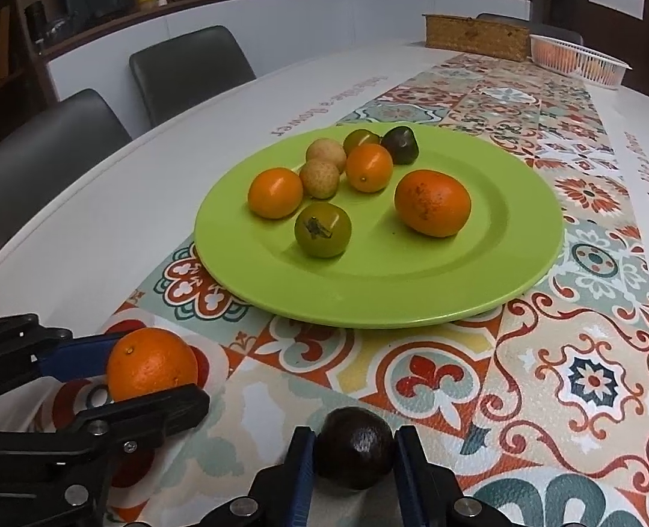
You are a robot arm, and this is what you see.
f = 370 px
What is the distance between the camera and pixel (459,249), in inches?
7.2 in
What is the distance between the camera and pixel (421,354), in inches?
5.7 in
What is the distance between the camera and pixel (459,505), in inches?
2.6 in
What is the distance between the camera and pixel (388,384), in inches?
5.4 in
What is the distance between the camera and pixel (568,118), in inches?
14.8 in
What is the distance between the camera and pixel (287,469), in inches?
3.4 in
